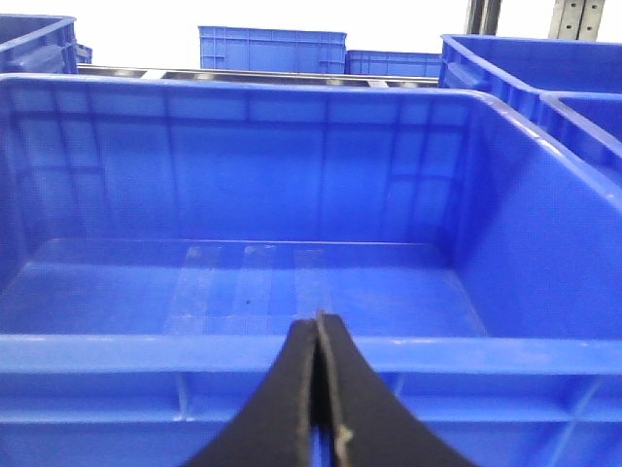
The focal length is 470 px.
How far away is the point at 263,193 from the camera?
442 mm

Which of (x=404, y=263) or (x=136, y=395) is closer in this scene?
(x=136, y=395)

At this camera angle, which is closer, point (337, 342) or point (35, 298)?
point (337, 342)

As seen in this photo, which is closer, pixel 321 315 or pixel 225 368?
pixel 321 315

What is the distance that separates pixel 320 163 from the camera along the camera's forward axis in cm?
42.9

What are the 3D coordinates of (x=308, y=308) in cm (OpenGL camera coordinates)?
(-0.5, -7.0, -39.0)

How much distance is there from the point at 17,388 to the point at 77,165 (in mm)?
309

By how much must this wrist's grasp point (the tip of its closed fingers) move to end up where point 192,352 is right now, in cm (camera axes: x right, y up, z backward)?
(-3.8, -0.7, -2.7)

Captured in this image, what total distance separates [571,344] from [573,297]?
135 millimetres

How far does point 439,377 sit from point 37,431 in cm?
14.0

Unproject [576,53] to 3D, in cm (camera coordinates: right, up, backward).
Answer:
(36.6, 23.7, -67.2)

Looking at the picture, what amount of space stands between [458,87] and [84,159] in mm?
419

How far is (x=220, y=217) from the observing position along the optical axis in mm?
454

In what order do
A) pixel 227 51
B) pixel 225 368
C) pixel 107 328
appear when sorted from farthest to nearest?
pixel 227 51, pixel 107 328, pixel 225 368

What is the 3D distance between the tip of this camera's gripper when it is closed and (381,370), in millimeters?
36

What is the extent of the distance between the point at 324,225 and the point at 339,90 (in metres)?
0.129

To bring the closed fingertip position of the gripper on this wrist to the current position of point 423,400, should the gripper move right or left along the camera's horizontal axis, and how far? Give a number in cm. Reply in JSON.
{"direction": "right", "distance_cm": 3.6}

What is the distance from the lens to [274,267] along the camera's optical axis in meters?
0.438

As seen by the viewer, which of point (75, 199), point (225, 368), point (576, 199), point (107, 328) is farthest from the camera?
point (75, 199)

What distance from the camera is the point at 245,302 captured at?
1.293 ft

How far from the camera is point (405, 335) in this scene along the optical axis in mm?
364

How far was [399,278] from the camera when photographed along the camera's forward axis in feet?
1.411

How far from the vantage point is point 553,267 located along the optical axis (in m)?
0.291

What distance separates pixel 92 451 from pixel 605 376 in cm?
17.8

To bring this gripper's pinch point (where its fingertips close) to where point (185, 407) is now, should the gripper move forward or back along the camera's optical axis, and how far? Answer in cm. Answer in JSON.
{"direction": "forward", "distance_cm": 4.0}

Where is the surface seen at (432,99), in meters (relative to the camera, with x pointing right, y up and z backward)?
(0.100, 0.105, -0.405)

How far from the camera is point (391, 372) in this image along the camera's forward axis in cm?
14.9
